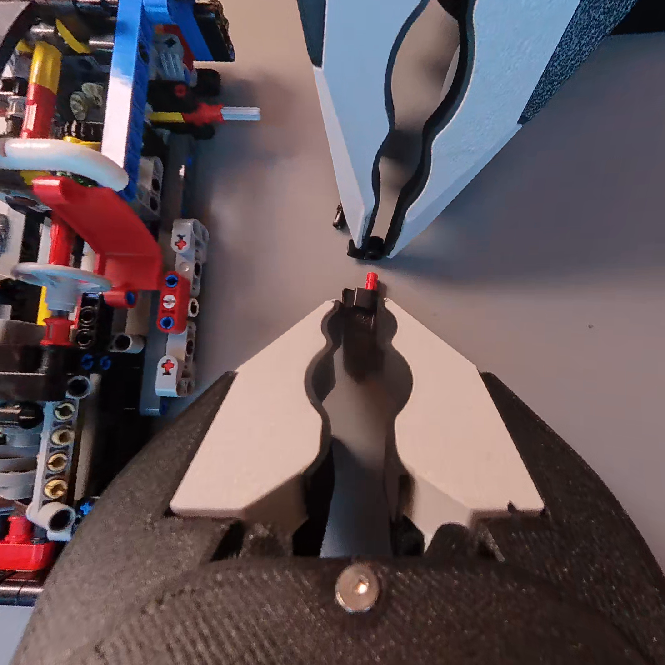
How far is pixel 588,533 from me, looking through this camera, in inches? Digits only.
2.2
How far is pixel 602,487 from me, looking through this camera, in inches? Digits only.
2.5
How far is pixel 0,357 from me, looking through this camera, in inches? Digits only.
4.4
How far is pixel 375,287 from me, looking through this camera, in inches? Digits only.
6.0
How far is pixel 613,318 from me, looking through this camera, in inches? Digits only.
5.7
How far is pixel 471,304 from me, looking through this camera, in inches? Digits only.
5.9
